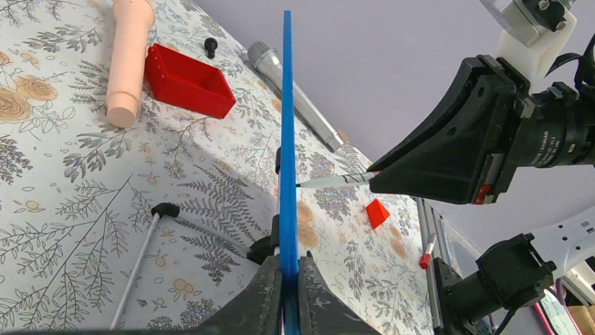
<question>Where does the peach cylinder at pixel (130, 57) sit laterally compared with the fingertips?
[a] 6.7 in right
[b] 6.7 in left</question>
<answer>[b]</answer>
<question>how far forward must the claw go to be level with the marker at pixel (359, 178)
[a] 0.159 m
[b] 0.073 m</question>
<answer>[a]</answer>
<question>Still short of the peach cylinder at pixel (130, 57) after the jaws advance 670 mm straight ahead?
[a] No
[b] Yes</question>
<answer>[a]</answer>
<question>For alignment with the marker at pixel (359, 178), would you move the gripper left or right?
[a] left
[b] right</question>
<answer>[b]</answer>
